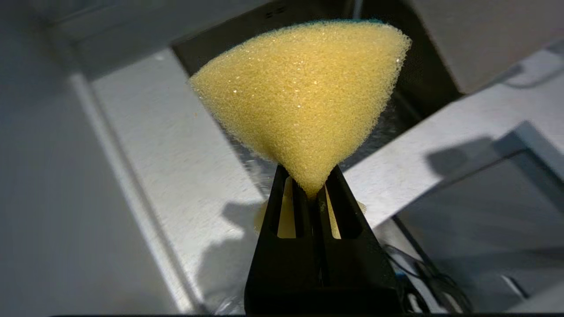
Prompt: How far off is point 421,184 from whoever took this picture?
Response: Approximately 481 mm.

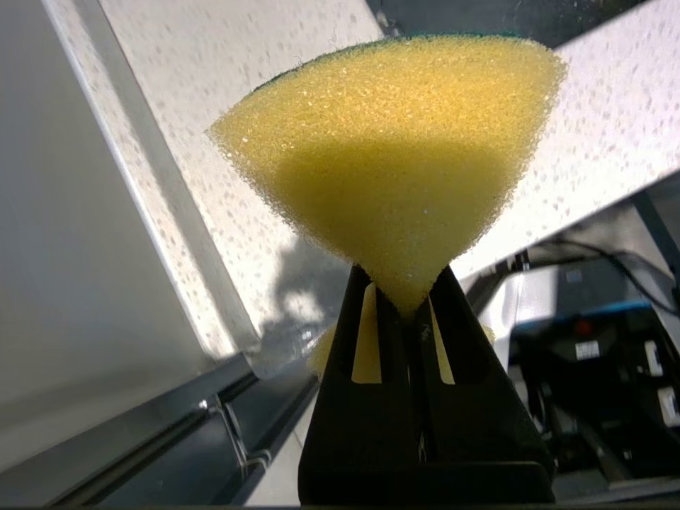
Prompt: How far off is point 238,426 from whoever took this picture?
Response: Approximately 328 mm.

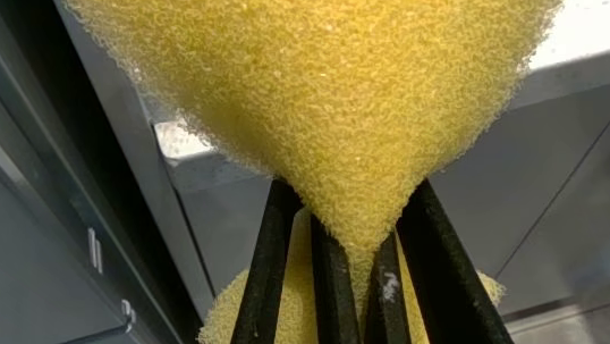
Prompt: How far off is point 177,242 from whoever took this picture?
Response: Approximately 468 mm.

